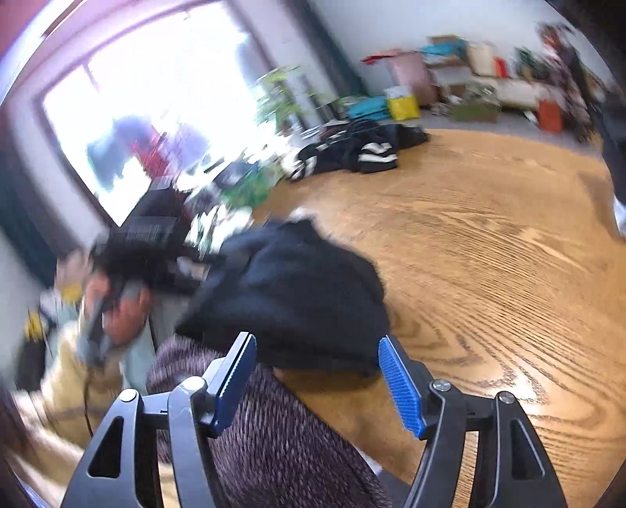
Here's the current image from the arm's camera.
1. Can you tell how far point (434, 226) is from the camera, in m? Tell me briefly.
From the lens, point (434, 226) is about 0.29 metres away.
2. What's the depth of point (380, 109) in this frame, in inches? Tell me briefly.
The z-distance from the camera to point (380, 109) is 80 inches.
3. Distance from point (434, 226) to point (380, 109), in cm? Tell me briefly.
The real-world distance between point (380, 109) and point (434, 226) is approximately 243 centimetres.
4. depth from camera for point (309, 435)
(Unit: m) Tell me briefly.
The estimated depth of point (309, 435) from the camera is 0.18 metres.
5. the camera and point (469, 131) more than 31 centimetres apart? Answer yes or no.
Yes.
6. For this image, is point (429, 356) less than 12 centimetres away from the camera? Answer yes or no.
No.
